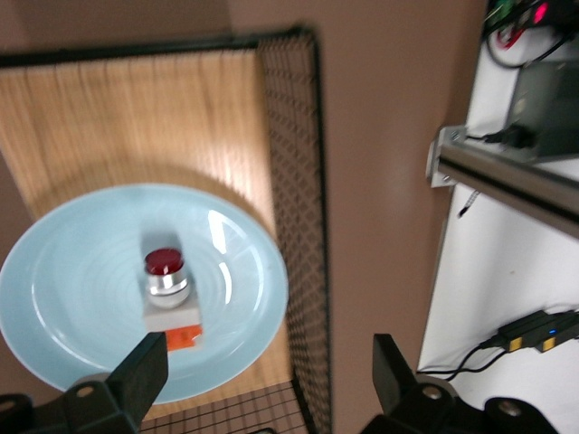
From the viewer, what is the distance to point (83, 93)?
19.1 cm

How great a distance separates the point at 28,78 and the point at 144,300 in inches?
5.65

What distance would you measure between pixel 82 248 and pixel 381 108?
0.339 m

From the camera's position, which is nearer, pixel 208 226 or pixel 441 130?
pixel 208 226

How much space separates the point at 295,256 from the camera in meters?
0.229

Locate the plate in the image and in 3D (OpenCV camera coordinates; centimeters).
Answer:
(73,299), at (-15.0, 5.4, 23.8)

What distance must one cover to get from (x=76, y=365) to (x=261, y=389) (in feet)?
0.551

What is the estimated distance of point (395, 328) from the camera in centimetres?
58.1

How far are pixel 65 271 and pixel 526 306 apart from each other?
74.7 cm

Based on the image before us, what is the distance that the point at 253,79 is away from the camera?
211 mm

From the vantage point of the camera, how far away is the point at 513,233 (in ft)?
1.858

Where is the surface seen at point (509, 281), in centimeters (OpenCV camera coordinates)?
(38.5, 10.8, 61.7)

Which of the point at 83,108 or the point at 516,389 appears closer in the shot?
the point at 83,108

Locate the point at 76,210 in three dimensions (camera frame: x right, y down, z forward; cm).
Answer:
(-12.8, -0.6, 20.6)

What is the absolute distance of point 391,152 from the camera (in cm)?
44.0

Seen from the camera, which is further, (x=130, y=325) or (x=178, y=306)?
(x=130, y=325)

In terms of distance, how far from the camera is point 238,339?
0.941 ft

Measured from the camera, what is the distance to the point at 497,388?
0.757 meters

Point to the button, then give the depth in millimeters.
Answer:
(167, 287), 226 millimeters
